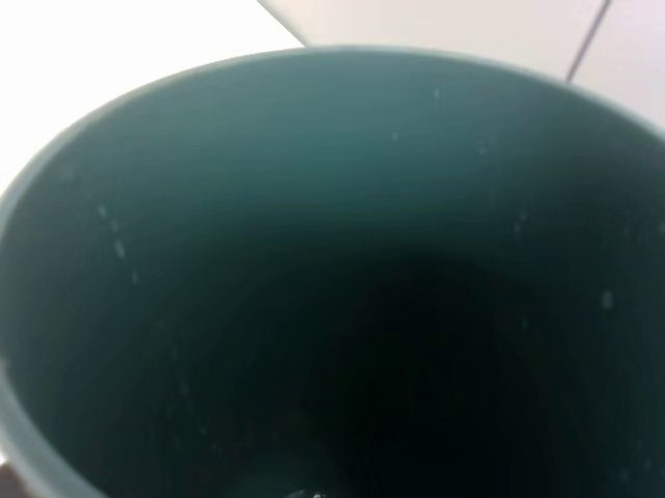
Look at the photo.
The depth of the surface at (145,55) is 51 centimetres.
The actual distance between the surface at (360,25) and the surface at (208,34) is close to 14 centimetres.
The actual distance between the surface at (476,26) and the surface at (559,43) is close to 6 centimetres.
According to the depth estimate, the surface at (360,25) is 52 centimetres from the camera.
